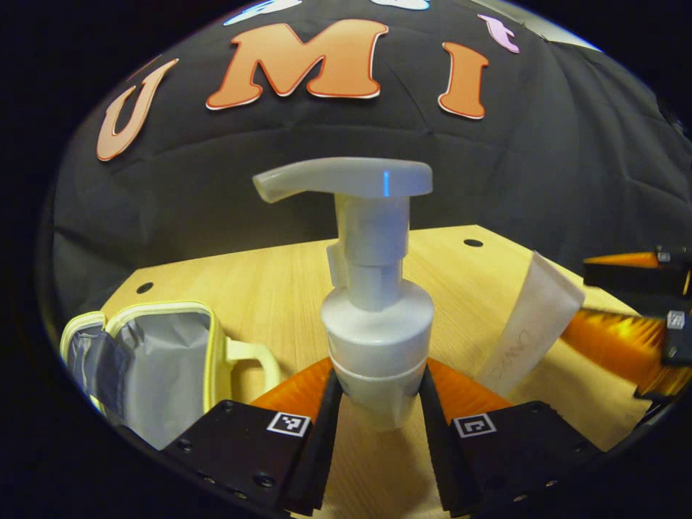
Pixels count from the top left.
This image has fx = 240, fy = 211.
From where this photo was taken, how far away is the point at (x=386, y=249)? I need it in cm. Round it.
7
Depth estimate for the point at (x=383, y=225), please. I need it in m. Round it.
0.07
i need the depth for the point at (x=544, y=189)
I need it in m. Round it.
0.48
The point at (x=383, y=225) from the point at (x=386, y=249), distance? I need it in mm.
9
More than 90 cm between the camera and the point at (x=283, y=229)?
nope
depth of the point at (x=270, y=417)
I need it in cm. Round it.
7
